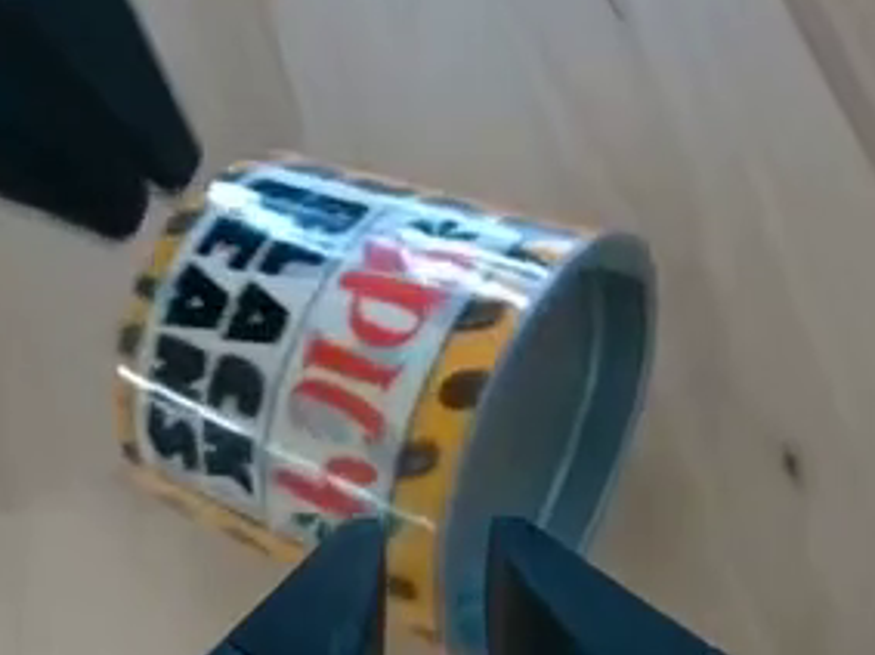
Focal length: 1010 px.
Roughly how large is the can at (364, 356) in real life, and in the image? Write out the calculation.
Real span ≈ 7.9 cm
Endpoints: (154, 251), (613, 481)
Span in pixels = sqrt((613 - 154)^2 + (481 - 251)^2) = 513 px
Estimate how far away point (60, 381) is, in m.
0.230
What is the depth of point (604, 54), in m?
0.189
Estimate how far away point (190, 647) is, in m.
0.196
